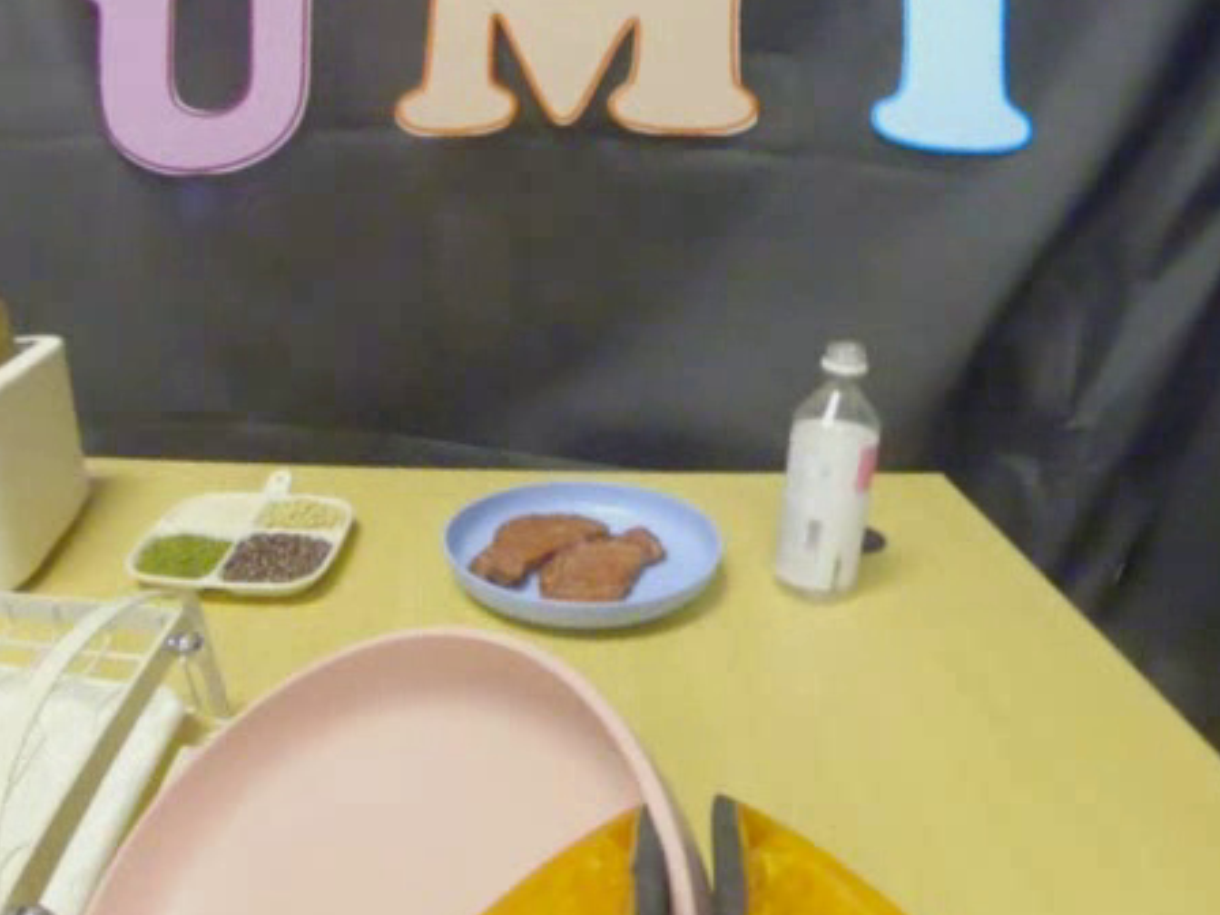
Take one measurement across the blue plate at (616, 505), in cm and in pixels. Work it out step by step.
Actual size ≈ 20.7 cm
Edges: (447, 555), (720, 555)
Size in the image = 720 - 447 = 273 px
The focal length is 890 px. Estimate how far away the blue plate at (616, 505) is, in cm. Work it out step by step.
Distance from the camera = focal length * actual size / size in the image = 890 * 20.7 / 273 = 67.5 cm
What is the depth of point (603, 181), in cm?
83.5
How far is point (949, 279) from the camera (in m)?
0.874
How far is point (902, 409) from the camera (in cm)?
91.3
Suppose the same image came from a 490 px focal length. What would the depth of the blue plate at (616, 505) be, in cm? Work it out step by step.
Distance from the camera = focal length * actual size / size in the image = 490 * 20.7 / 273 = 37.2 cm
